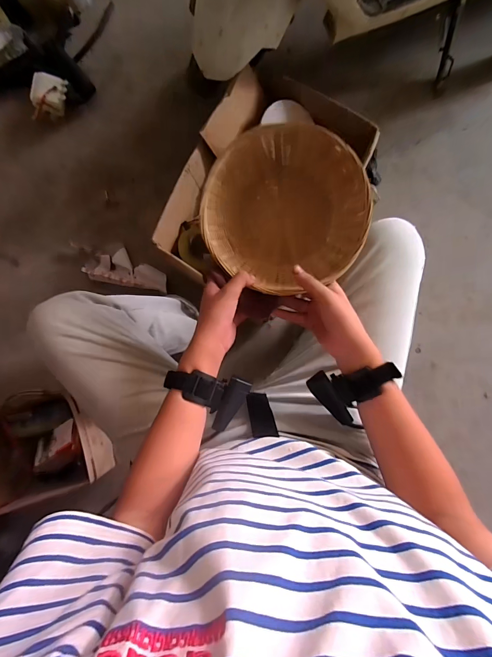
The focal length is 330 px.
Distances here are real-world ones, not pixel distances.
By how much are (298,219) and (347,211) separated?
0.226 feet

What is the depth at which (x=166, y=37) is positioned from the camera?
1.018 metres

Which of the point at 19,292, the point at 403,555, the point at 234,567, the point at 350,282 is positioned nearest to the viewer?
the point at 234,567

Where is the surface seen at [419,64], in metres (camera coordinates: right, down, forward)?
(0.507, -0.770, 0.952)

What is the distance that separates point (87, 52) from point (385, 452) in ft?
4.791

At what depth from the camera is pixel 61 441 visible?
0.851 meters

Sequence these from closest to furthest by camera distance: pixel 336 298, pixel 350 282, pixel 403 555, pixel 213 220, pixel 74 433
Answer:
pixel 403 555, pixel 336 298, pixel 213 220, pixel 350 282, pixel 74 433

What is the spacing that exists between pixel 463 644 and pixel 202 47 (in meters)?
1.008

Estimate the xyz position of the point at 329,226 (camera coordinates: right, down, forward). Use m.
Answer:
(0.119, -0.145, 0.462)

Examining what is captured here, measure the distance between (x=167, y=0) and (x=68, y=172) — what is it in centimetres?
64.0

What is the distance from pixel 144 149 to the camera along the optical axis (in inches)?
40.30

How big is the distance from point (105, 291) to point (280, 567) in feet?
3.375

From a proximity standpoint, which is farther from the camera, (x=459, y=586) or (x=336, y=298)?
(x=336, y=298)

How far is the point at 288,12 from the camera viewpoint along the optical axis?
72.5cm

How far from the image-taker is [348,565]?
190 mm

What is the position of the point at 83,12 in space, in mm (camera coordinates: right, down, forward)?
(-535, -1043, 1075)

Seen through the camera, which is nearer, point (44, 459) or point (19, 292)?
point (44, 459)

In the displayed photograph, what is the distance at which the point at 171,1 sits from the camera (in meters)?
1.039

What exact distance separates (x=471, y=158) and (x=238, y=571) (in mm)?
1197

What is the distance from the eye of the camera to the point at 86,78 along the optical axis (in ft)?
3.372

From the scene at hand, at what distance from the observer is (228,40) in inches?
28.71

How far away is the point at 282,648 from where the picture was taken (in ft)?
0.486

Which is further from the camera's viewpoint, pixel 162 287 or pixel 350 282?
pixel 162 287
